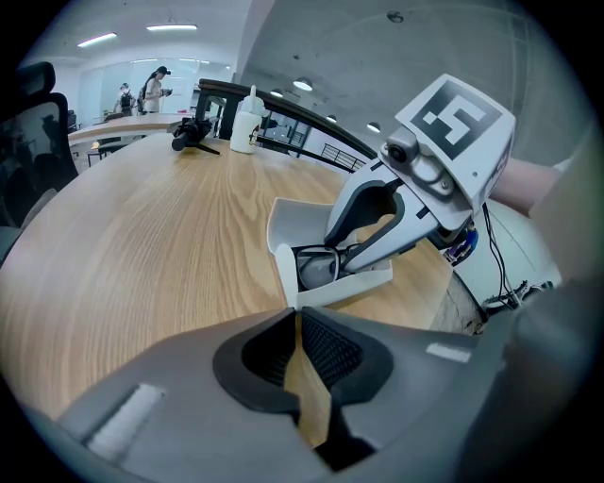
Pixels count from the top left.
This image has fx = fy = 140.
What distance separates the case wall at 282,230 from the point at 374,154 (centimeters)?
about 127.7 cm
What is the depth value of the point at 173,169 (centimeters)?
about 20.8 cm
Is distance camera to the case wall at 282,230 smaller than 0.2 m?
yes
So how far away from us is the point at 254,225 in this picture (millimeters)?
about 179 mm
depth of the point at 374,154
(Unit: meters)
about 1.016 m
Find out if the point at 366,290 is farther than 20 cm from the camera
no
